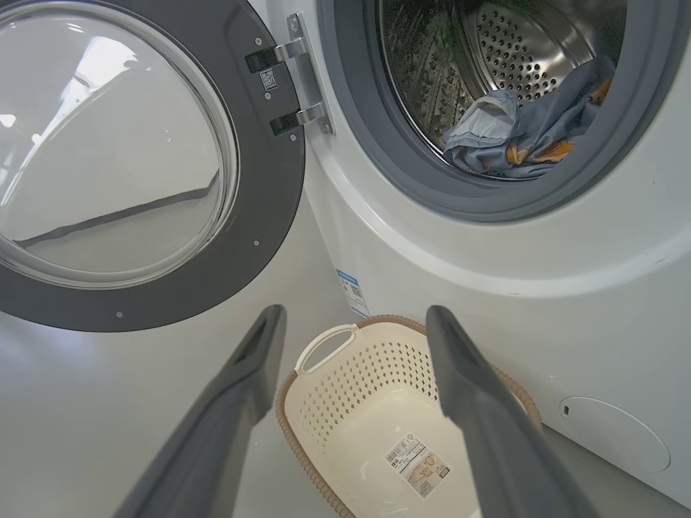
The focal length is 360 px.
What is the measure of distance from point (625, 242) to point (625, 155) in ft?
0.21

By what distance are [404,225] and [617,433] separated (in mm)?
303

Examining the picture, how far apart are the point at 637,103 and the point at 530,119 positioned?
160 millimetres

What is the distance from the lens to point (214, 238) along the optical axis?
0.43m

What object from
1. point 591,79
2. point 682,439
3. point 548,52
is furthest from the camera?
point 548,52

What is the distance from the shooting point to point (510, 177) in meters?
0.37

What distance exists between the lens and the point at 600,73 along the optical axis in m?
0.37

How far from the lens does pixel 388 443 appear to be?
1.544ft

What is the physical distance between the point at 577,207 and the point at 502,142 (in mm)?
116

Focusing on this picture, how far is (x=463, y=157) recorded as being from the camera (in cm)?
38.8

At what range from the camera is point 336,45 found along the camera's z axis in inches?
14.41

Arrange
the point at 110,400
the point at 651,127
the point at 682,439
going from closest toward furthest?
the point at 651,127 → the point at 682,439 → the point at 110,400

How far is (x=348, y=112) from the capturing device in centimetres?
40.9

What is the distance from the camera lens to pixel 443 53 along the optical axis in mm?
531

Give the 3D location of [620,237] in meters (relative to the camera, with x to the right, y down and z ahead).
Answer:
(0.200, -0.016, 0.250)

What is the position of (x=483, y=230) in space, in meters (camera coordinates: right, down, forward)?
(0.139, -0.028, 0.351)

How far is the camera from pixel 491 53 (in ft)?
1.74

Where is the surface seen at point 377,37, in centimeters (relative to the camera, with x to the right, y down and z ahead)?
(3.7, -25.0, 39.0)

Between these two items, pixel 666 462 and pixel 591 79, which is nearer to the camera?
pixel 666 462

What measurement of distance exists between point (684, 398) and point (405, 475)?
29.9 cm

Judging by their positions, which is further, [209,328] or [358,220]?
[209,328]

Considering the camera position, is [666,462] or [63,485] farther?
[63,485]

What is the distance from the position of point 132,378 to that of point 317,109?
2.154ft
